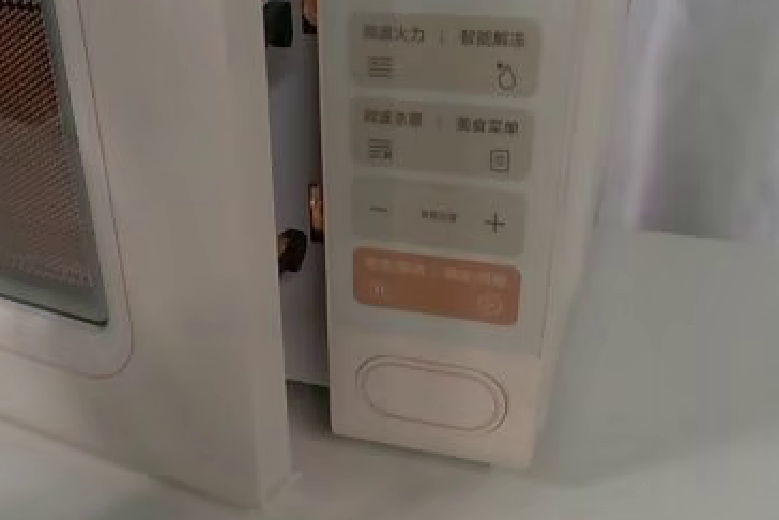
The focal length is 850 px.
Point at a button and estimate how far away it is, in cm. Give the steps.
Position in the image: (433, 394)
Edges: (361, 384), (507, 406)
Size in pixels = √((507 - 361)² + (406 - 384)²) = 148 px
Physical size ≈ 5.5 cm
Distance from the camera = focal length · physical size / size in pixels = 850 · 5.5 / 148 = 31.6 cm
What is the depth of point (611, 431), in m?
0.361
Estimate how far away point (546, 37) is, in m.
0.240
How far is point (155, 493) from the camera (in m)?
0.330
